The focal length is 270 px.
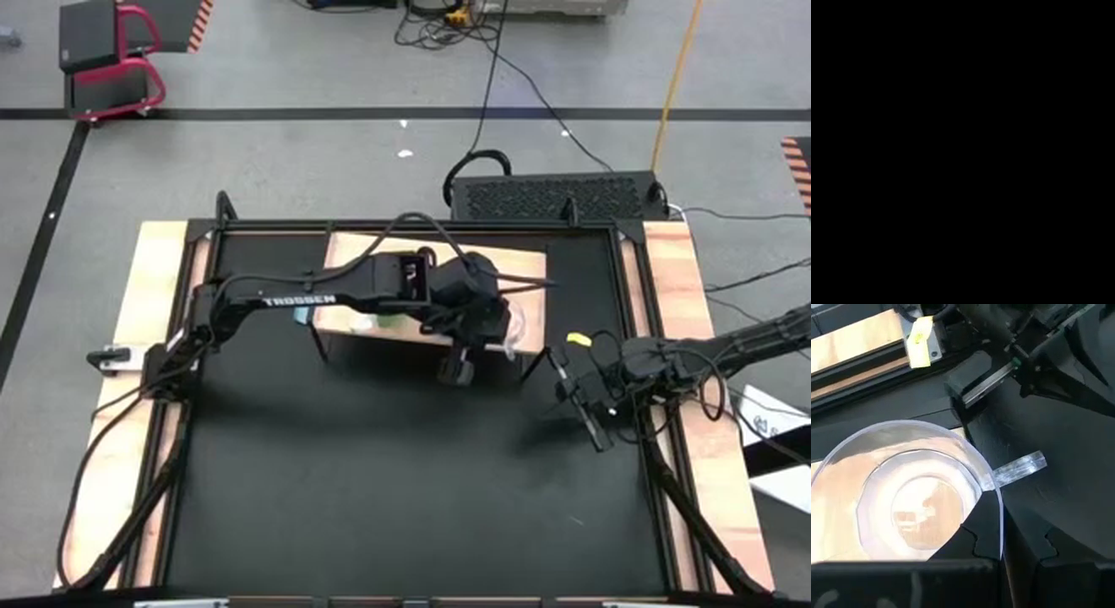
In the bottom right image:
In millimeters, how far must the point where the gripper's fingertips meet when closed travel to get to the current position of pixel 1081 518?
228

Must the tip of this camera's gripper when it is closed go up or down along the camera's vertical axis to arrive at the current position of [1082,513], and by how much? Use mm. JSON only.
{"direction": "down", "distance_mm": 45}

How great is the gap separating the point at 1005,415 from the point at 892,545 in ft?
0.886

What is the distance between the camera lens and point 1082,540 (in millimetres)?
290

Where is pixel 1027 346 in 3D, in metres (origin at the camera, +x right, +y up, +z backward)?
(0.047, 0.080, -0.199)

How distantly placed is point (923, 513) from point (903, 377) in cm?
34.3

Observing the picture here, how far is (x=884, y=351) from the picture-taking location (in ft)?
1.510

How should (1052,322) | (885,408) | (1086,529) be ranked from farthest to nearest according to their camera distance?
1. (885,408)
2. (1086,529)
3. (1052,322)

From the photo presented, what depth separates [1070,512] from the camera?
30.4cm

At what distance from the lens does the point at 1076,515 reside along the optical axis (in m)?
0.301

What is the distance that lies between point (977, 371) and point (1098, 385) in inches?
3.49

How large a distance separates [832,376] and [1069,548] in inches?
19.45

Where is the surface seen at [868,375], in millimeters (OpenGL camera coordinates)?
(-155, 133, -459)

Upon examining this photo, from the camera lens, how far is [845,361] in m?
0.468

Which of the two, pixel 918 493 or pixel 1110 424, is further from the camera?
pixel 1110 424

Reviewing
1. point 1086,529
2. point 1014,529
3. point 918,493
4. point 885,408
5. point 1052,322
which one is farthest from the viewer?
point 885,408

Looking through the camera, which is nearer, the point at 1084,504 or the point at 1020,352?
the point at 1020,352

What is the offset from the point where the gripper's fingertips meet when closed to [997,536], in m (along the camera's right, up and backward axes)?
(-0.006, 0.000, 0.040)

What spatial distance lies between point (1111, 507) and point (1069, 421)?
0.384ft

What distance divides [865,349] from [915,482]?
0.421 meters

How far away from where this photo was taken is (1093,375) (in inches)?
7.73

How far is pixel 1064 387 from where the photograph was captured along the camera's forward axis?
21.1 cm

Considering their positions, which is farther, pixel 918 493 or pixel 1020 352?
pixel 1020 352

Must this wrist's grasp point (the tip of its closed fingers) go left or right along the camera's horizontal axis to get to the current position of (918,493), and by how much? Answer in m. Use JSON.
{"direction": "left", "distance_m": 0.038}

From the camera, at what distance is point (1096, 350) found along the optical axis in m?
0.200

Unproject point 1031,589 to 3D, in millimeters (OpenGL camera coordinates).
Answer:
(16, -32, -64)

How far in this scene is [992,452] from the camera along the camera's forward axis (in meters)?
0.356
